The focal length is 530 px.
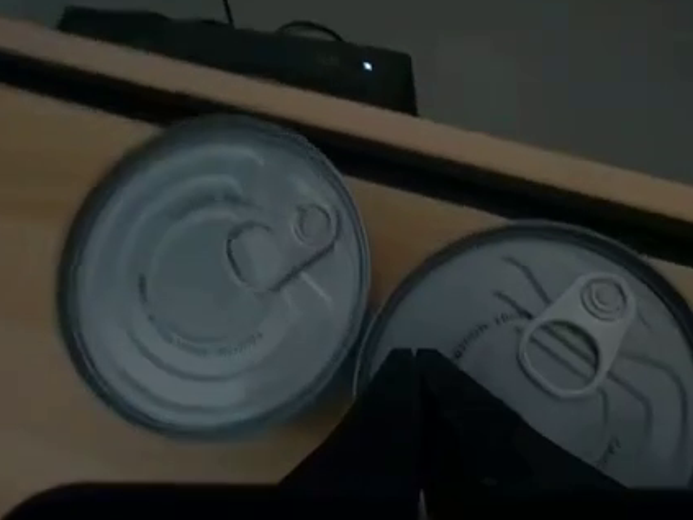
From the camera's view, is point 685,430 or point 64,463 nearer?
point 685,430

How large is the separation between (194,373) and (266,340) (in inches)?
0.82

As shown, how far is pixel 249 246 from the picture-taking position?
5.76 inches

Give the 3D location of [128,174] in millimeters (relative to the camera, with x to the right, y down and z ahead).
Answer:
(-62, -24, 156)

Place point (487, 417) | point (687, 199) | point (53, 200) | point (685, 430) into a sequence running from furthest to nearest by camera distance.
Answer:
point (53, 200), point (687, 199), point (685, 430), point (487, 417)

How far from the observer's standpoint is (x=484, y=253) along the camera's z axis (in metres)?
0.122

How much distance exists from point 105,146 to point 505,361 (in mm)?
157

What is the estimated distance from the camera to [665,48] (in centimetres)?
85.4

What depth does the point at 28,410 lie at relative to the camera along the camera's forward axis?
0.581 ft

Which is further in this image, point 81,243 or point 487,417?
point 81,243

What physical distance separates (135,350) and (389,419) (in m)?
0.096

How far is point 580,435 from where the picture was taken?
112mm

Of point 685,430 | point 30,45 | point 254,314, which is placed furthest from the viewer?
point 30,45

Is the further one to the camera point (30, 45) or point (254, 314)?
point (30, 45)

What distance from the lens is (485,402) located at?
0.076 meters

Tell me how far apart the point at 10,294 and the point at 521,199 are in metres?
0.178

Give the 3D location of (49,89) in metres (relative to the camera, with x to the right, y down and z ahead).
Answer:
(-0.113, -0.065, 0.208)

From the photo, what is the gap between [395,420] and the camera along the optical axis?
0.231 ft

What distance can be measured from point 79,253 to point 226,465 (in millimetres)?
77

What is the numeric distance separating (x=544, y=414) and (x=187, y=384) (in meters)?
0.088

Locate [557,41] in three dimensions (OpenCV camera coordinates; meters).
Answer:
(0.353, -0.362, 0.884)

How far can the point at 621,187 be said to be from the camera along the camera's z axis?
0.170 m

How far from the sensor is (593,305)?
0.384 ft
